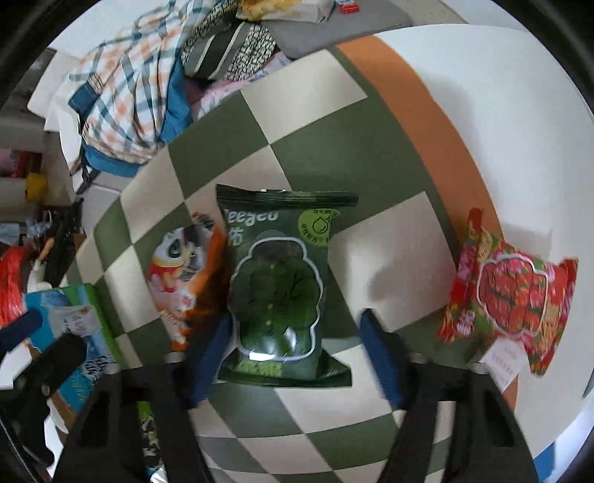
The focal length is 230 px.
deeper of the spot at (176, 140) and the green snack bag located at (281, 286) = The spot at (176, 140).
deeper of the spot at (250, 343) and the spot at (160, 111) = The spot at (160, 111).
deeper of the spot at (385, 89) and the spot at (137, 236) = The spot at (137, 236).
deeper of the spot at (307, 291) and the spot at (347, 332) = The spot at (347, 332).
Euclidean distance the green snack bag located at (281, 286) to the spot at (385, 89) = 6 in.
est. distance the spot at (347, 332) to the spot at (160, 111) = 28 in.
